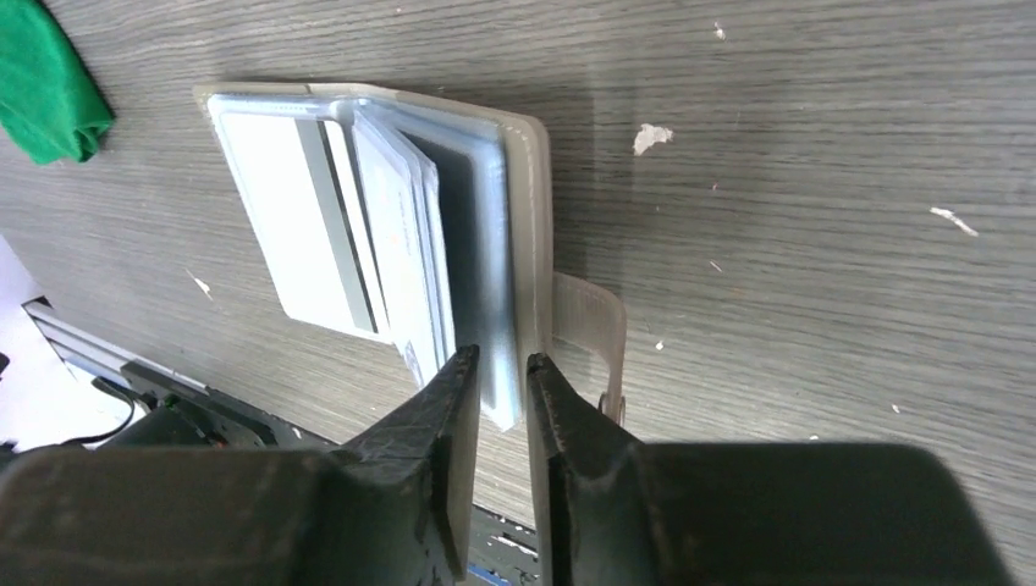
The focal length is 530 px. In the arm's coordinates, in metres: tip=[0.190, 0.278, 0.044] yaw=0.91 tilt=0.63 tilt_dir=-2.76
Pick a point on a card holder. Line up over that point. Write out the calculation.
Card holder: pixel (368, 220)
Spot straight below the gripper: (506, 358)
Error right in the image ~ -0.064 m
Error up in the image ~ 0.022 m
Image right, in the arm's axes = (cos(yaw), sin(yaw)) = (cos(0.91), sin(0.91)) = (0.614, 0.790)
Image up, in the arm's axes = (-sin(yaw), cos(yaw)) = (-0.790, 0.614)
Move = error right * image right + error up * image up = -0.064 * (0.614, 0.790) + 0.022 * (-0.790, 0.614) = (-0.057, -0.037) m
Target = tip + move = (0.190, 0.278) + (-0.057, -0.037) = (0.133, 0.241) m
Distance to move = sqrt((-0.057)**2 + (-0.037)**2) = 0.068 m
Lined up before the move (within 0.02 m)? 0.068 >= 0.02, so no
